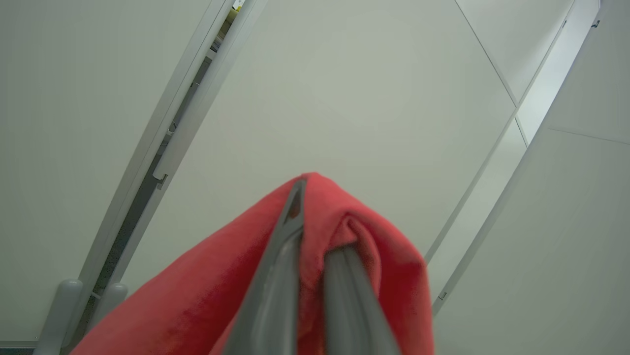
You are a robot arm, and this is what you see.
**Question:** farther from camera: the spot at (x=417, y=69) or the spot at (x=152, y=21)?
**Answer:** The spot at (x=417, y=69).

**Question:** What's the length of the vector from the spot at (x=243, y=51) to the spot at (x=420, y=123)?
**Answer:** Roughly 577 mm.

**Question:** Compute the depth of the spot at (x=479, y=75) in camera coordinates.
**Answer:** Roughly 838 mm.

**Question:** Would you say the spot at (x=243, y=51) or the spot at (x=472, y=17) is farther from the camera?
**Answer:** The spot at (x=472, y=17).

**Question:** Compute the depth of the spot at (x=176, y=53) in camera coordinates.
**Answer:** Roughly 406 mm.

